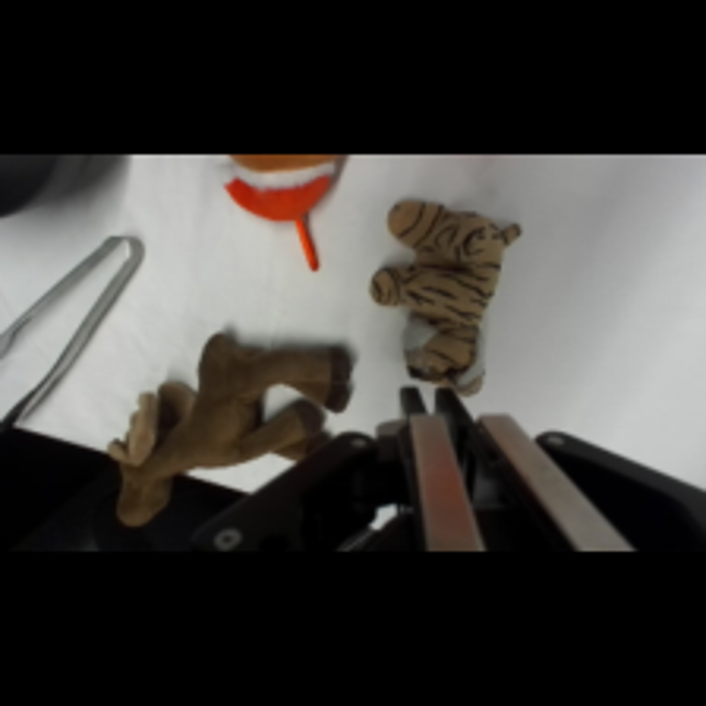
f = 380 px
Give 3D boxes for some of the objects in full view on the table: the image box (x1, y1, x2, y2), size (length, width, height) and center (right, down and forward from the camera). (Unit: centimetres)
- tiger plush toy: [372, 202, 520, 397], [13.0, 9.8, 6.2], [6.4, -3.8, 28.2] cm
- brown moose plush toy: [107, 334, 350, 526], [23.9, 12.2, 5.6], [-11.4, 5.6, 32.7] cm

